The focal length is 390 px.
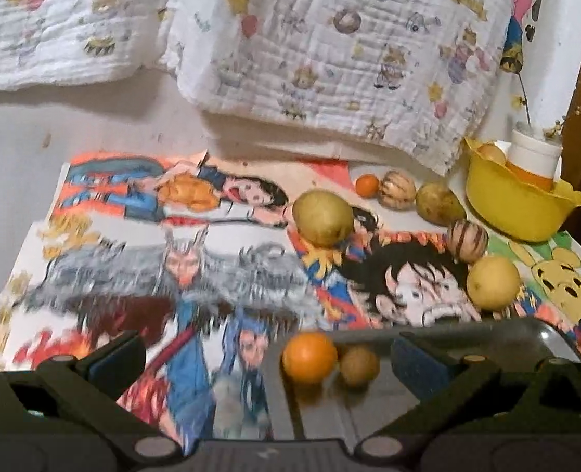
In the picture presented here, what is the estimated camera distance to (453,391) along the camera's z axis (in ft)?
0.260

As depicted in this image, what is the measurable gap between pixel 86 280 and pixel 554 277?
56.1 cm

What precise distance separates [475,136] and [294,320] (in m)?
0.490

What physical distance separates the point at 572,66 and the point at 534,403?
72.5 centimetres

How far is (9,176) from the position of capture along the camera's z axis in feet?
1.363

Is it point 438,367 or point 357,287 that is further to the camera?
point 357,287

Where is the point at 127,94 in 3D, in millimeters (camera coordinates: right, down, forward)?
(-196, -174, 417)

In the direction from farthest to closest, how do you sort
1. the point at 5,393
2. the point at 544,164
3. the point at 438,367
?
the point at 544,164, the point at 438,367, the point at 5,393

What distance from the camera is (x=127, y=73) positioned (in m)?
0.378

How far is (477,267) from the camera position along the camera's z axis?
0.350m

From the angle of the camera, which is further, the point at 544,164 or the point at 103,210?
the point at 544,164

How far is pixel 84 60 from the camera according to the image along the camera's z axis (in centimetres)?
34.6

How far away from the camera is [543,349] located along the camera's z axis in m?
0.309

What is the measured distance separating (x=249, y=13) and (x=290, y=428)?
1.245ft

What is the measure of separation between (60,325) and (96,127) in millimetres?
306

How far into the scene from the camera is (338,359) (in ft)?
0.863

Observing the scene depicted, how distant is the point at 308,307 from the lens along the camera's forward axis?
30.9cm

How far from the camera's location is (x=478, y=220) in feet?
1.807

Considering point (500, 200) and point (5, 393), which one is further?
point (500, 200)

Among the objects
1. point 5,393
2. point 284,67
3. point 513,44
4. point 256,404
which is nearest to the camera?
point 5,393

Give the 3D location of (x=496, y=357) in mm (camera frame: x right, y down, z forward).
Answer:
(184, 106, 294)

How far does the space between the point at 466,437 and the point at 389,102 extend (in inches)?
19.51

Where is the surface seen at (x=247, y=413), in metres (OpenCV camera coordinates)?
(-0.025, 0.107, 0.215)
